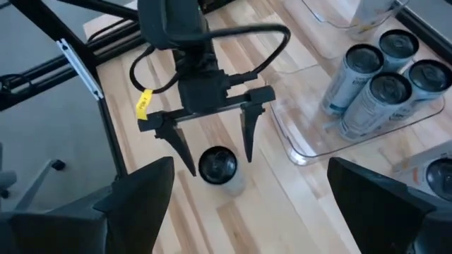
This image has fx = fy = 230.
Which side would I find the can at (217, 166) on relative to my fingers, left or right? left
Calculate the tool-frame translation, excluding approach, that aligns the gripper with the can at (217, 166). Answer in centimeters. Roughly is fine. left 3, then down 10
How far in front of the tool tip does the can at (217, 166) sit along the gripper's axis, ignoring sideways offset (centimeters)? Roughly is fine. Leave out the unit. 18
